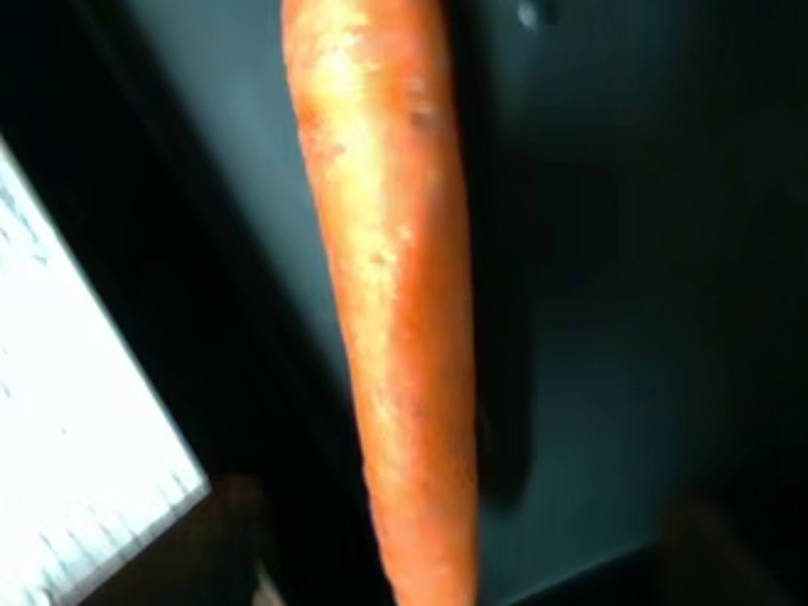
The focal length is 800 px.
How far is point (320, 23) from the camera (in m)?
0.145
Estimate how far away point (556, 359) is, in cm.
18.1
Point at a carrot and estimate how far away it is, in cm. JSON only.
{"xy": [364, 13], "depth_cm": 14.4}
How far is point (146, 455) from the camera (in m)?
0.183
